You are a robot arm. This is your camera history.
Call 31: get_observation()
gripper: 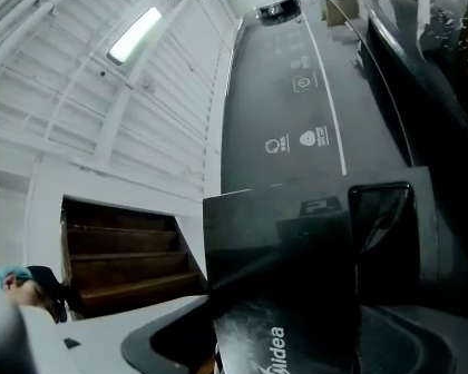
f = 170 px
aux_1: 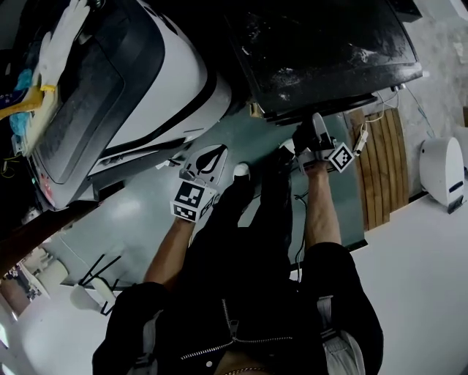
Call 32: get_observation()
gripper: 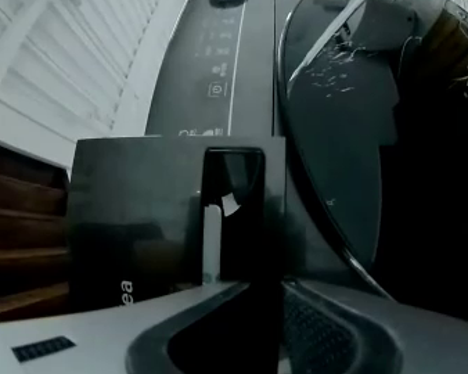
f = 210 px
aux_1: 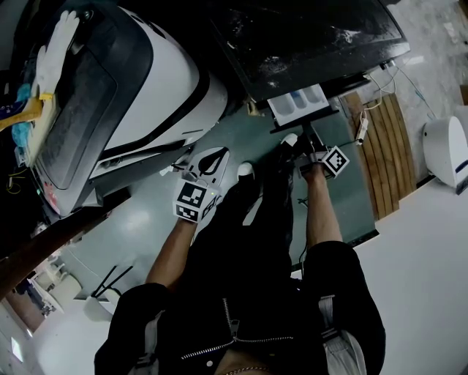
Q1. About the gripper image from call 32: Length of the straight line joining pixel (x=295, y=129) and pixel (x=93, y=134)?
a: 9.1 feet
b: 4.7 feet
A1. a

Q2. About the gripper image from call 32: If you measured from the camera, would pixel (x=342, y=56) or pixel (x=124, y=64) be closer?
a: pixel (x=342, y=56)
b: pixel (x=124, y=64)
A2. a

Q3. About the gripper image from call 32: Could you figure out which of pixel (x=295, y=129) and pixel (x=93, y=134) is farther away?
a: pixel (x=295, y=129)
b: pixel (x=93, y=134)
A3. b

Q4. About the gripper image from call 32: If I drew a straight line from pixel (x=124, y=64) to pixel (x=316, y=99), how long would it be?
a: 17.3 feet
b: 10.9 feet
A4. b

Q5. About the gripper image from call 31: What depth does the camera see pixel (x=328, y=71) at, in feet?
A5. 0.4 feet

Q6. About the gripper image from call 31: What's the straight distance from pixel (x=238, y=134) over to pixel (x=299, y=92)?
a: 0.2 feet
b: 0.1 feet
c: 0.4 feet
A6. a

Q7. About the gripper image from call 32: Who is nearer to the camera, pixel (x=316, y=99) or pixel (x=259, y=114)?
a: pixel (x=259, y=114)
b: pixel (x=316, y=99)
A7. b

